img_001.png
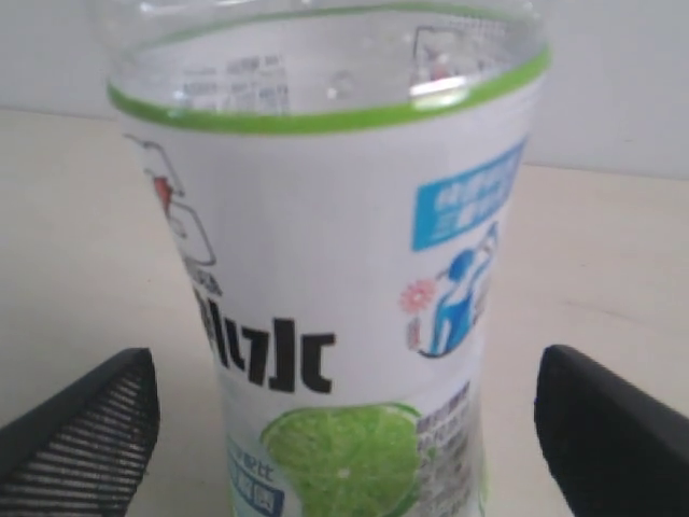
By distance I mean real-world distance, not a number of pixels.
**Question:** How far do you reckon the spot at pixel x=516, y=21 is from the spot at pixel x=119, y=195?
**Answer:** 28.2 centimetres.

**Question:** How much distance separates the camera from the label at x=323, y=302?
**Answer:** 8.7 centimetres.

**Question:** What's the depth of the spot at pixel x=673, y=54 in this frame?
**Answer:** 29.3 centimetres.

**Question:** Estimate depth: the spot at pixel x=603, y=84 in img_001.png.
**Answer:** 31.4 centimetres.

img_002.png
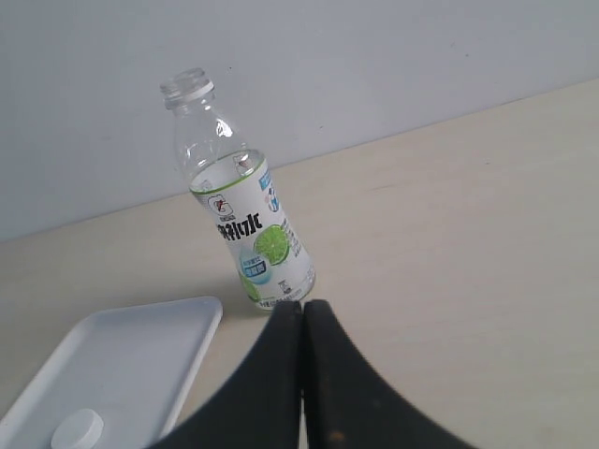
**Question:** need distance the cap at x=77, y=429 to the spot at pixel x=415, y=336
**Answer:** 29.0 centimetres.

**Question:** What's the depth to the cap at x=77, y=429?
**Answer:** 38.9 centimetres.

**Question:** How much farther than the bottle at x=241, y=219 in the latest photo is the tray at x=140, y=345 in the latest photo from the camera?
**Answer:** 7.7 centimetres.

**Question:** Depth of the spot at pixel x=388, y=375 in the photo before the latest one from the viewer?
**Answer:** 9.7 centimetres.

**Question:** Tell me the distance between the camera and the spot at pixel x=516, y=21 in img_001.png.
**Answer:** 30.9 centimetres.

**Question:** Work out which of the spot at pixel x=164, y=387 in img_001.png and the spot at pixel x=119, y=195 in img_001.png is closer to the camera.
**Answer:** The spot at pixel x=164, y=387 in img_001.png.

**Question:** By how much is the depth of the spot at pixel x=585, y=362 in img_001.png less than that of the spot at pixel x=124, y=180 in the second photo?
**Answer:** 66.6 centimetres.

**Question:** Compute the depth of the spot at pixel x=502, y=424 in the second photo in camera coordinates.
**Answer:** 28.9 centimetres.

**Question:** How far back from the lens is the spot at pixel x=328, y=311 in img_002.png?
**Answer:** 10.7 centimetres.

